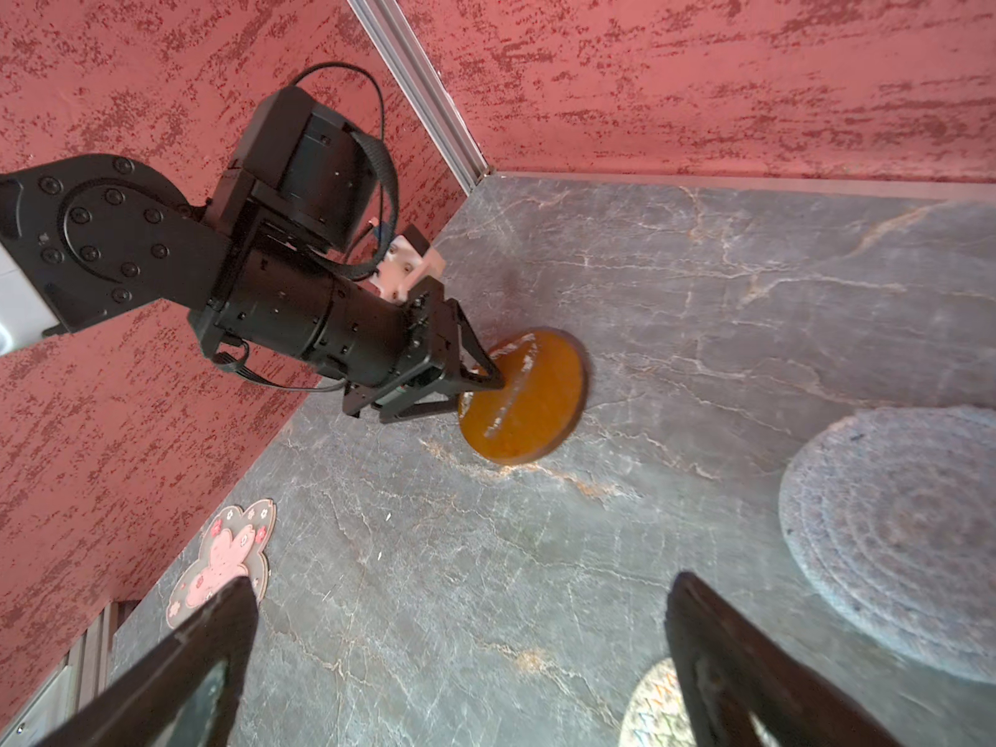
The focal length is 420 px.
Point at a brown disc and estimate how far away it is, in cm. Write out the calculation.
Pixel: (518, 421)
Edge pixels: (487, 458), (568, 335)
Size in pixels = sqrt((568 - 487)^2 + (458 - 335)^2) = 147 px
Physical size: about 11.0 cm
Depth = focal length * physical size / size in pixels = 420 * 11.0 / 147 = 31.4 cm
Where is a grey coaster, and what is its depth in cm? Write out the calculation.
Pixel: (920, 496)
Edge pixels: (920, 408), (920, 661)
Size in pixels = 661 - 408 = 253 px
Physical size: about 10.3 cm
Depth = focal length * physical size / size in pixels = 420 * 10.3 / 253 = 17.1 cm
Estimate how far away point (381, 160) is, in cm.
23.4
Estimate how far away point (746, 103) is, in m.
0.31
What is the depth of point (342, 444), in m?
0.44
